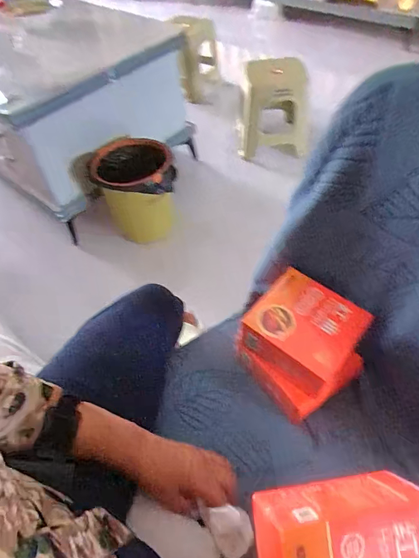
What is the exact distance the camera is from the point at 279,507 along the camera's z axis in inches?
11.74

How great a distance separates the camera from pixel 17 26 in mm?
1629

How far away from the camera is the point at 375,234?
1.583 feet

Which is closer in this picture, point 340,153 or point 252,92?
point 340,153

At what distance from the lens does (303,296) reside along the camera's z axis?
537mm

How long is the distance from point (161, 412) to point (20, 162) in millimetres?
1076

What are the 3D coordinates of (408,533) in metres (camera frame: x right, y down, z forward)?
(0.145, 0.185, 0.279)

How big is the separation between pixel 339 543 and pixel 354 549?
0.013 meters

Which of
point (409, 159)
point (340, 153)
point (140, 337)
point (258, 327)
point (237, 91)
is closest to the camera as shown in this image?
point (409, 159)

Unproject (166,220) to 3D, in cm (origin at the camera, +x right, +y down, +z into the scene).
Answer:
(-15.7, -21.7, 141.8)

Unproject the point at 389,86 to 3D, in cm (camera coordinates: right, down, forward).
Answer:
(18.6, -19.9, 39.7)

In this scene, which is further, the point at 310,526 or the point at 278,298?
the point at 278,298

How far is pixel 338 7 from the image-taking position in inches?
92.40

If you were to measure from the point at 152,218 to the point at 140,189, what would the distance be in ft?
0.618

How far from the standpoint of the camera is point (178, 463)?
1.491 feet

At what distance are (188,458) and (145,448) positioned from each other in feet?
0.179

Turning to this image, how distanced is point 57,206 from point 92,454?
1132mm

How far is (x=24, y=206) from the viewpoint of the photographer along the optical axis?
2.214 m

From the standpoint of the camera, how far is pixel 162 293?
66.5 centimetres

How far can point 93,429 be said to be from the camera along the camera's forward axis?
0.435 meters

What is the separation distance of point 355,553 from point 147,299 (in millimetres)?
459

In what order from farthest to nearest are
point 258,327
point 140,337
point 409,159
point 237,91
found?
1. point 237,91
2. point 140,337
3. point 258,327
4. point 409,159
